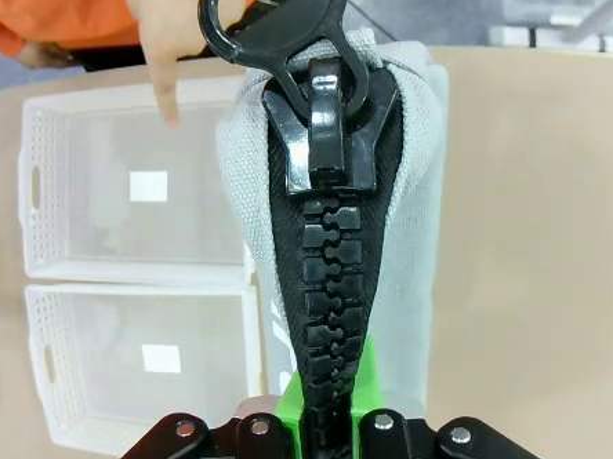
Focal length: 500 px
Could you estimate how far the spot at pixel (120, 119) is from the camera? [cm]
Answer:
58.0 cm
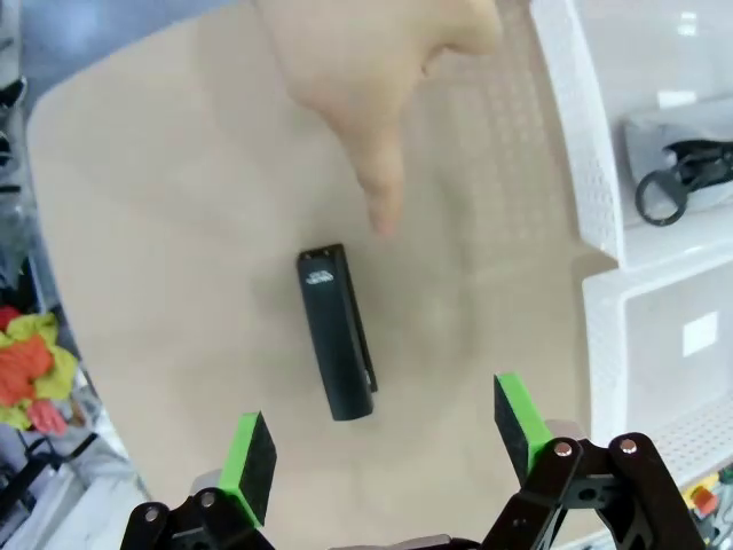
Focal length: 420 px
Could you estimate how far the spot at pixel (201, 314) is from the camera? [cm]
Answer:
30.6 cm
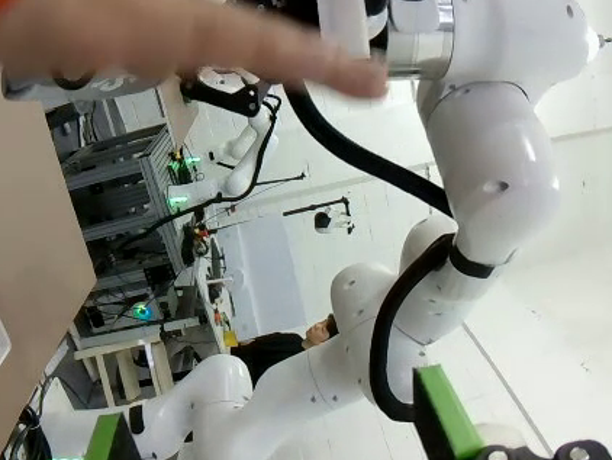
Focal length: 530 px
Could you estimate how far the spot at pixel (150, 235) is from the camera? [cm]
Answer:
280.7 cm
